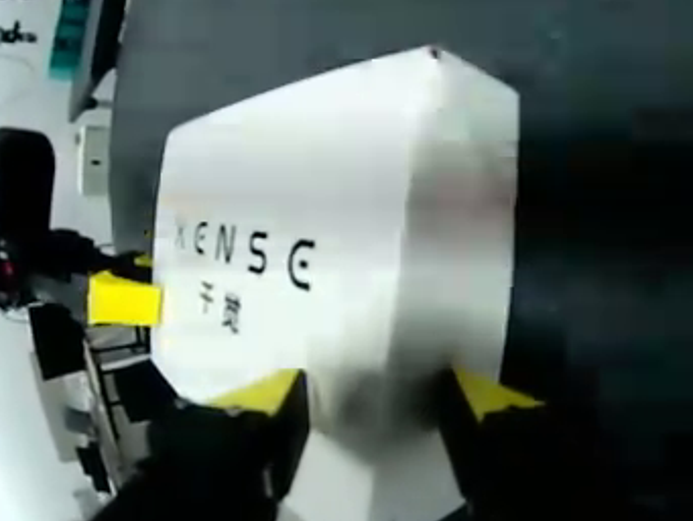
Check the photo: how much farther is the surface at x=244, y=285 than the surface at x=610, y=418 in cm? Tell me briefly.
Around 4.7 centimeters deeper.
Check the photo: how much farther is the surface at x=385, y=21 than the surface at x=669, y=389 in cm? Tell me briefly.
Around 6.5 centimeters deeper.
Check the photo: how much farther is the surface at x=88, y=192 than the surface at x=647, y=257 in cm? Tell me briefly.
Around 227.0 centimeters deeper.
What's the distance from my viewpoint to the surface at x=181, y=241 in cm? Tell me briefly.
It's about 19.8 centimeters away.
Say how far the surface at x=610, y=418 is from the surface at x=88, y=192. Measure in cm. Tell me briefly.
The distance is about 289.2 centimeters.
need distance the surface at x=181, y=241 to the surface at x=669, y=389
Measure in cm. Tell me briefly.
Around 20.6 centimeters.
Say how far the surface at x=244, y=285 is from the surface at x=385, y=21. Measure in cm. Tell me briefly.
Somewhere around 11.8 centimeters.
